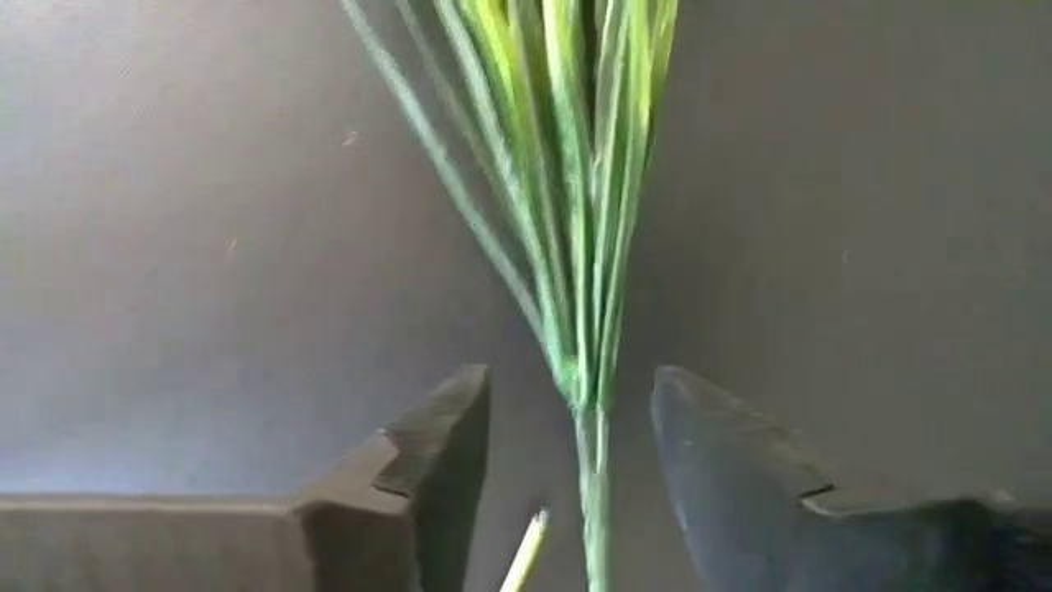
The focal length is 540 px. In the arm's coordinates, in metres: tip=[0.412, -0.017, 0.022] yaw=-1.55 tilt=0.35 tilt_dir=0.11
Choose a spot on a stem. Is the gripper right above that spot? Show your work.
Stem: at (585, 313)
Going straight down, the gripper lands at: (574, 379)
Offset right in the image: about 0.002 m
Offset up in the image: about 0.016 m
Image right, in the arm's axes = (cos(yaw), sin(yaw)) = (cos(-1.55), sin(-1.55)) = (0.021, -1.000)
Image up, in the arm's axes = (-sin(yaw), cos(yaw)) = (1.000, 0.021)
Move = offset right * image right + offset up * image up = 0.002 * (0.021, -1.000) + 0.016 * (1.000, 0.021) = (0.016, -0.002) m
Goal = tip + move = (0.412, -0.017) + (0.016, -0.002) = (0.428, -0.019) m
Distance to move = sqrt(0.016^2 + (-0.002)^2) = 0.016 m
Lined up (within 0.02 m)? 0.016 < 0.02, so yes
